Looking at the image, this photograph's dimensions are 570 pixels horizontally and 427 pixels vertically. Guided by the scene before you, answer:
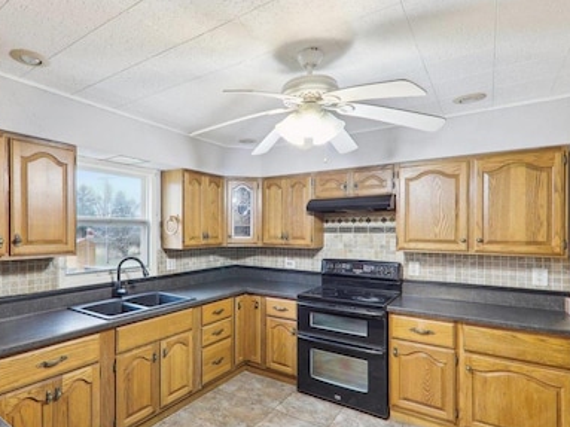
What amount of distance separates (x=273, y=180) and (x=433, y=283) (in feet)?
5.76

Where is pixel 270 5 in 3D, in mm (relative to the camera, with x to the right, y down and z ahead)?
(-75, -829, 1551)

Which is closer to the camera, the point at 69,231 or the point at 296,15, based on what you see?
the point at 296,15

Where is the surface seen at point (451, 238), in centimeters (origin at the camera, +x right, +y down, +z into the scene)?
(122, 20, 299)

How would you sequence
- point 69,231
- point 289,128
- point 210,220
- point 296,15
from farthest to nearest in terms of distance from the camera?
point 210,220, point 69,231, point 289,128, point 296,15

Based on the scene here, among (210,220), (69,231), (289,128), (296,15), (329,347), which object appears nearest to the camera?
(296,15)

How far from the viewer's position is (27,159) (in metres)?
2.09

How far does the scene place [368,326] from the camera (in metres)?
2.89

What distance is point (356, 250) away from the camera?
368 cm

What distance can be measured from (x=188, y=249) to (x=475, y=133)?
8.29 ft

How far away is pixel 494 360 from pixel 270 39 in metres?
2.39

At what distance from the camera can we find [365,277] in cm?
354

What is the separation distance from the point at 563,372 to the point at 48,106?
3.55 metres

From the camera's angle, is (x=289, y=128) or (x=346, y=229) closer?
(x=289, y=128)

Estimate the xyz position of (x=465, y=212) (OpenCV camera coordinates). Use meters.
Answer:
(1.30, 0.00, 2.95)

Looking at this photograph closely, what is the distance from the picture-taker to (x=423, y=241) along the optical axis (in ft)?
10.1

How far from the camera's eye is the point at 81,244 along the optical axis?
2737mm

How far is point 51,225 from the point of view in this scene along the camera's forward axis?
2.19 m

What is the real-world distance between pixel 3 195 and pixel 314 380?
2.63 m

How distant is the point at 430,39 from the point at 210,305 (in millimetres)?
2388

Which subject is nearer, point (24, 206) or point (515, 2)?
point (515, 2)

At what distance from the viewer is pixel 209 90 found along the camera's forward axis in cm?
240

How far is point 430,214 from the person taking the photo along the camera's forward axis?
307cm
